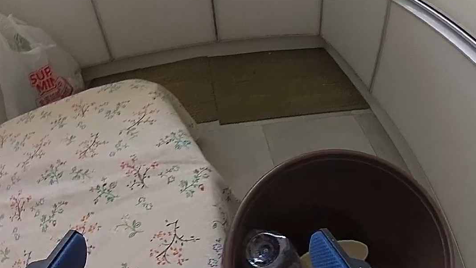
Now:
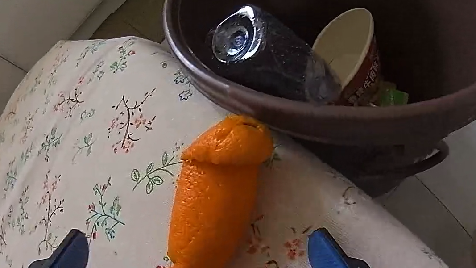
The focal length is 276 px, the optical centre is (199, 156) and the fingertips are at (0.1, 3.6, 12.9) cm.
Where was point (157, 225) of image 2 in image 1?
out of view
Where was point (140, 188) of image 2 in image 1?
out of view
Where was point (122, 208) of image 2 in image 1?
out of view
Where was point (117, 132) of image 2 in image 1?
[159, 244]
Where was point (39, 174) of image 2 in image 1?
[82, 205]
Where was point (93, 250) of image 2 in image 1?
out of view
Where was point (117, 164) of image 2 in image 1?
[147, 264]
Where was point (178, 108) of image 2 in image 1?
out of view
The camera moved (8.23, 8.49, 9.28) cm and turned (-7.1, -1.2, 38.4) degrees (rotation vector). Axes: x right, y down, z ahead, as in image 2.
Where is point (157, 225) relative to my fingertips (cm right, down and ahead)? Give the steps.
Same point in image 1: out of view, so can't triangulate
Estimated depth ≈ 15.9 cm
Right of the camera = (x - centre x) × depth / focal length = (157 - 199) × 15.9 / 276 = -2.4 cm
Down from the camera = (y - centre y) × depth / focal length = (225 - 156) × 15.9 / 276 = 4.0 cm
From the fingertips = (right, down, depth) - fingertips = (-2.4, 4.0, 15.9) - (0.1, 3.6, 12.9) = (-2.5, 0.4, 3.0) cm
Would closing now pinch that exact spot? no
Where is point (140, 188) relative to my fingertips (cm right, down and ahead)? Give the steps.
Same point in image 1: out of view, so can't triangulate
Estimated depth ≈ 17.5 cm
Right of the camera = (x - centre x) × depth / focal length = (140 - 199) × 17.5 / 276 = -3.7 cm
Down from the camera = (y - centre y) × depth / focal length = (188 - 156) × 17.5 / 276 = 2.0 cm
From the fingertips = (right, down, depth) - fingertips = (-3.7, 2.0, 17.5) - (0.1, 3.6, 12.9) = (-3.8, -1.6, 4.6) cm
Would closing now pinch that exact spot? no
